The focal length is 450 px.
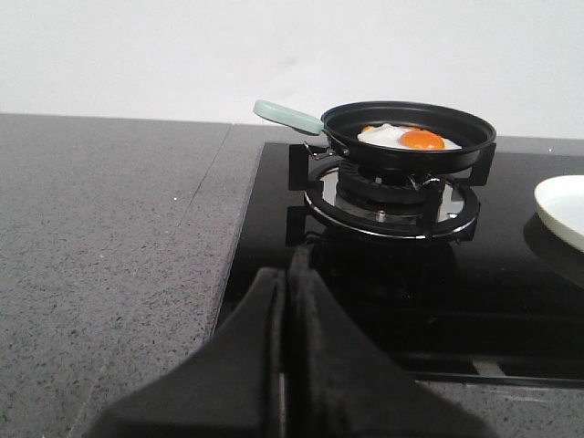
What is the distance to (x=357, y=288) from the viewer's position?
341 millimetres

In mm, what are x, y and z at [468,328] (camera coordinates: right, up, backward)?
(119, -88, -306)

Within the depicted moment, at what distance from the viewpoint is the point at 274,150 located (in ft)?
2.034

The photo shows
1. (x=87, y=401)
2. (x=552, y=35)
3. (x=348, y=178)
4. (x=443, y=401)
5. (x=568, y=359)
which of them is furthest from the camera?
(x=552, y=35)

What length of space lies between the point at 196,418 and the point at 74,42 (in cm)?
75.2

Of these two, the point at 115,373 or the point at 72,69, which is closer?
the point at 115,373

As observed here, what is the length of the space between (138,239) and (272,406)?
358 millimetres

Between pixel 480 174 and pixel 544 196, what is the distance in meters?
0.065

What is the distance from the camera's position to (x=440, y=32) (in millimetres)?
662

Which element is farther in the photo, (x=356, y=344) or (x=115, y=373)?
(x=115, y=373)

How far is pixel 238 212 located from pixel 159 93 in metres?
0.353

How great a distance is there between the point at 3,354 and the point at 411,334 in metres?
0.257

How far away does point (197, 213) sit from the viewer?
0.449 m

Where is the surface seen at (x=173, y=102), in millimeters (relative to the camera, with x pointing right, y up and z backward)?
(-191, 154, -721)

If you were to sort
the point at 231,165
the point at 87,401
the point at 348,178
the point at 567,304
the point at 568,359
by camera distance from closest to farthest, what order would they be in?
the point at 87,401 → the point at 568,359 → the point at 567,304 → the point at 348,178 → the point at 231,165

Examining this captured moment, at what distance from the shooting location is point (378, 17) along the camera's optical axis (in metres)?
0.656

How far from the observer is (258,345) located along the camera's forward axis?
3.17 inches

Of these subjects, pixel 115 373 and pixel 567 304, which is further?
pixel 567 304

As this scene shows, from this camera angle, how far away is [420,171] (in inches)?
14.99

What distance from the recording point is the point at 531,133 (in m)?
0.728

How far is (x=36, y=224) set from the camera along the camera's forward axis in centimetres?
41.5

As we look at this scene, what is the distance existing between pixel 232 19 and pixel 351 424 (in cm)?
67.9

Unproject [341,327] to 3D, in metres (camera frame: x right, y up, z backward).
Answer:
(0.010, -0.026, -0.090)
